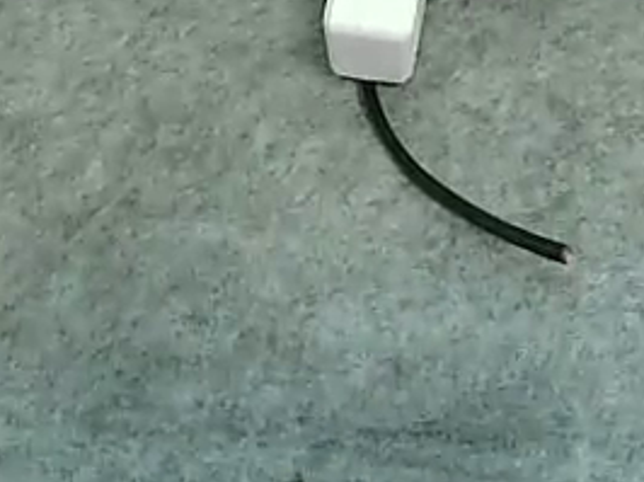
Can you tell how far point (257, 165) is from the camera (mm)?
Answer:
Around 282 mm.
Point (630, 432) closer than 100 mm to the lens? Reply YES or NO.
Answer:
NO.
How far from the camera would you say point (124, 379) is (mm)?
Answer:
It's about 265 mm away.
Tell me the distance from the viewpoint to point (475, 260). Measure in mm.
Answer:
Close to 246 mm.
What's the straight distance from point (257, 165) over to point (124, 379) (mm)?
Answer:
approx 63 mm
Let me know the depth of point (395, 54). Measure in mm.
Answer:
258 mm from the camera.
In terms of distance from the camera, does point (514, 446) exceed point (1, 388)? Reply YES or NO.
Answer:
NO.
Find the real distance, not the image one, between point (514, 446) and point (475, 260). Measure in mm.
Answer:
45 mm
